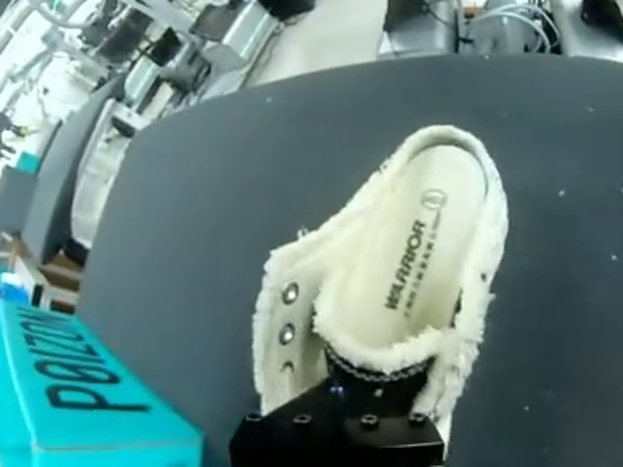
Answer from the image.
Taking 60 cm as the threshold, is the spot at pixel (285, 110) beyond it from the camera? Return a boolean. False
